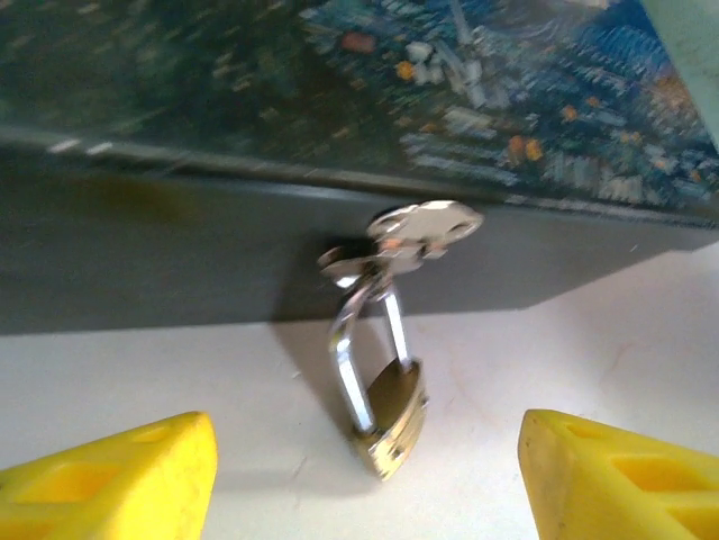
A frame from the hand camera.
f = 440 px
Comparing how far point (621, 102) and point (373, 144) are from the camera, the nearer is point (373, 144).
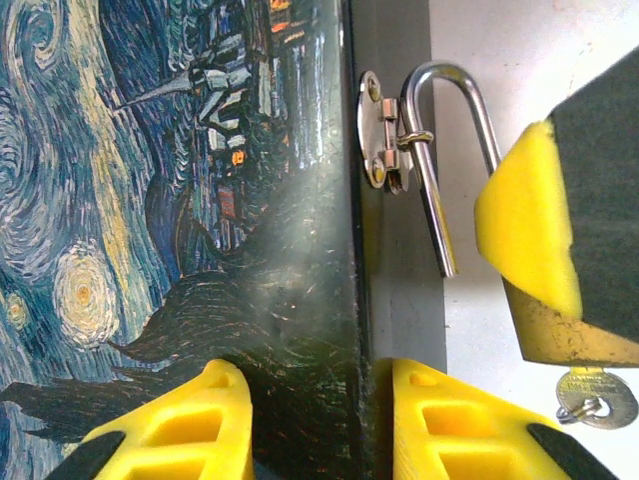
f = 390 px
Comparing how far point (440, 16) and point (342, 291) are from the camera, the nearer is point (342, 291).
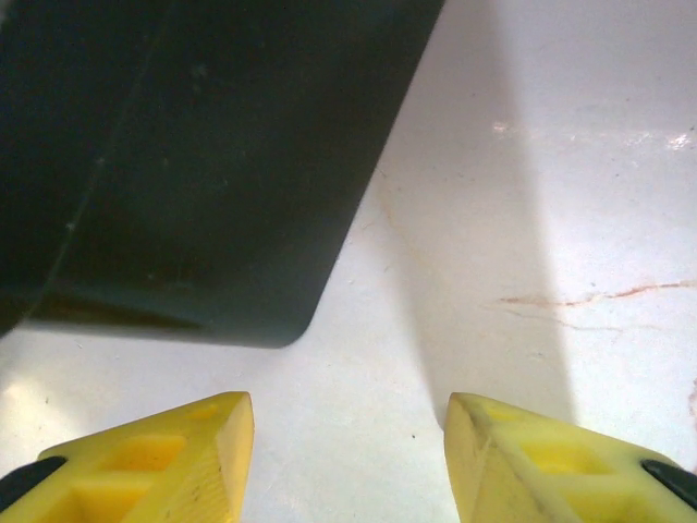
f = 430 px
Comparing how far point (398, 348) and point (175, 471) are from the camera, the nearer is point (175, 471).
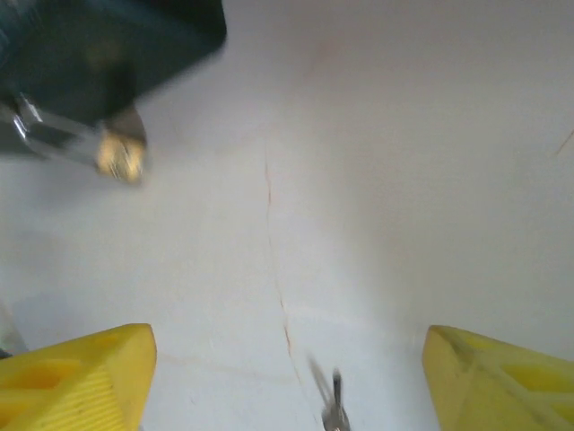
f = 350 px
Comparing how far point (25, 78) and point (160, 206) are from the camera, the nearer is point (25, 78).
